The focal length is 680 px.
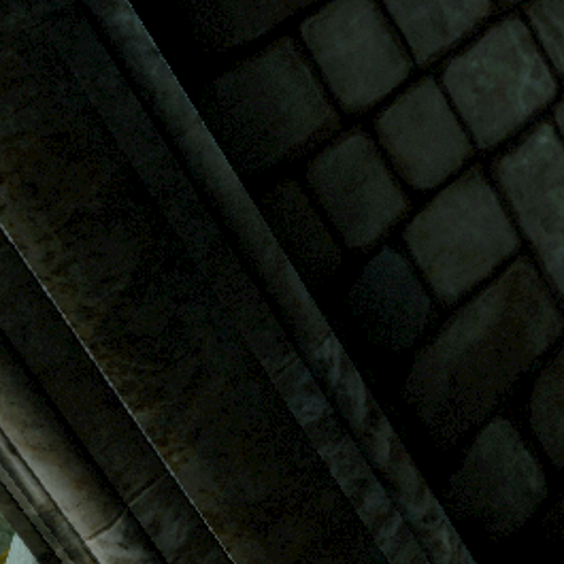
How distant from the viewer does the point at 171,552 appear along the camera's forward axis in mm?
1335

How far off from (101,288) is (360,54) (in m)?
1.34

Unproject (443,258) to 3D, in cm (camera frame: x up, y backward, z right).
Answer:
(10, -230, 53)

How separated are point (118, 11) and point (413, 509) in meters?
1.16

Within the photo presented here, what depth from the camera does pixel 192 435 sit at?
3.96 ft

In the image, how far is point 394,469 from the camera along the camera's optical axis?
150 cm

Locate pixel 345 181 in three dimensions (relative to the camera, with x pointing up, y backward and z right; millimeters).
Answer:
(324, -2107, 195)

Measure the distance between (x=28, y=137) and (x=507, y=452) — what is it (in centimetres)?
199

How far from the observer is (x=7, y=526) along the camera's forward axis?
14.4 ft

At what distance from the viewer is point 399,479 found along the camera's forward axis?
1.50 metres

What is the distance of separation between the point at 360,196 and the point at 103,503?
4.05 ft

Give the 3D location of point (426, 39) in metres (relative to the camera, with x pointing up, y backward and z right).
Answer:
(0.82, -2.20, 0.48)

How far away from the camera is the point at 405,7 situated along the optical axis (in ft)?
7.08

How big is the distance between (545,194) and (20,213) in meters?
1.96

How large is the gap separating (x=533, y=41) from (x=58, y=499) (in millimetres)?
2138

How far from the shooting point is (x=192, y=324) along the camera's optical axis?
1.19 m

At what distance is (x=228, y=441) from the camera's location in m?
1.24

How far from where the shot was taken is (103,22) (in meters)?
1.16
